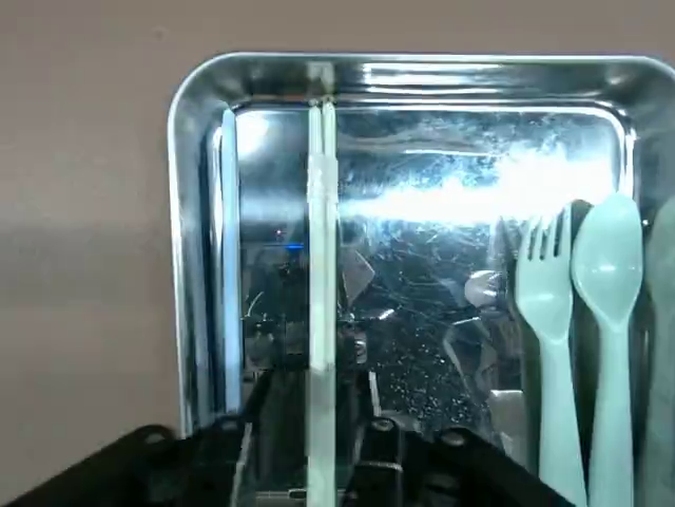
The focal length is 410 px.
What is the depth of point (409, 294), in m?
0.179
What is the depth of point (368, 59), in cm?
15.1
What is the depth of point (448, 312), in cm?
18.0
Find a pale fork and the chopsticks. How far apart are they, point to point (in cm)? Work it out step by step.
Pale fork: at (543, 317), depth ≈ 17.7 cm
Chopsticks: at (319, 263), depth ≈ 16.8 cm
Gap across the image ≈ 10.0 cm
Depth gap = 17.7 - 16.8 = 0.9 cm
Straight-line distance = √(gap across the image² + depth gap²) = √(10.0² + 0.9²) = 10.0 cm
